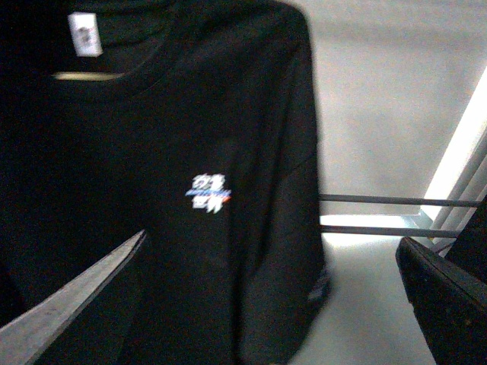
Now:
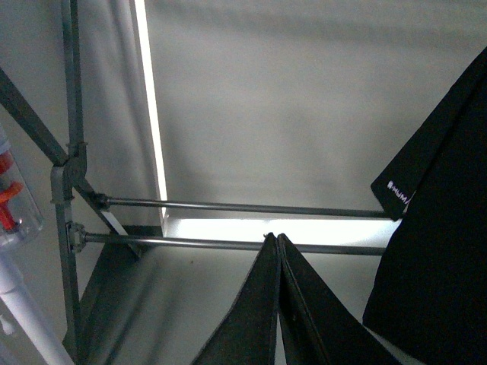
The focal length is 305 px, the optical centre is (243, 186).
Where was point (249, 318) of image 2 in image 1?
on the gripper
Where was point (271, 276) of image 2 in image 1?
on the gripper
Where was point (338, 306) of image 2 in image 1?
on the gripper
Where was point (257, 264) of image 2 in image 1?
on the gripper
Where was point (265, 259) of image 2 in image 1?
on the gripper
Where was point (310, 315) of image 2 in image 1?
on the gripper
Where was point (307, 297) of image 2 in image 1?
on the gripper
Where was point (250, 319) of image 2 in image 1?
on the gripper
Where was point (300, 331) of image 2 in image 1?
on the gripper
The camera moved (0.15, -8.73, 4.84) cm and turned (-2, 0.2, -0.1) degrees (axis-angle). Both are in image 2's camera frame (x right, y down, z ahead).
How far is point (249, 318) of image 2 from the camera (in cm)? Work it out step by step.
Same point in image 1: it moves with the camera, so can't triangulate
Depth by eye: about 6.4 cm
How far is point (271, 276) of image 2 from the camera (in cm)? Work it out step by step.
Same point in image 1: it moves with the camera, so can't triangulate
Depth by eye: about 7.7 cm
